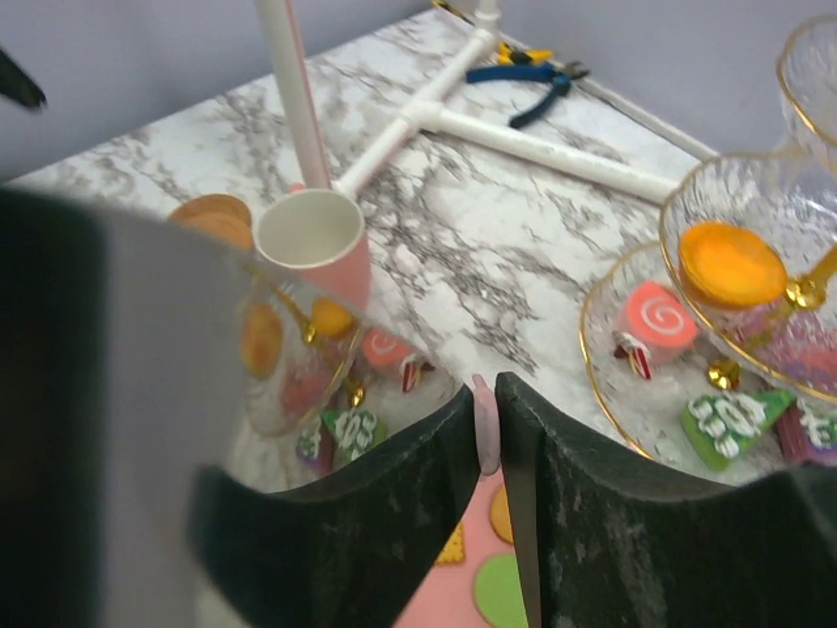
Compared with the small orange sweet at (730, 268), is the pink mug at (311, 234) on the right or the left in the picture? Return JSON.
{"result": "left"}
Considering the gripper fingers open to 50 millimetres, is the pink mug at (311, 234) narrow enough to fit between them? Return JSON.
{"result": false}
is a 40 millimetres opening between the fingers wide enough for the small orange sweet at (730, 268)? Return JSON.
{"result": false}
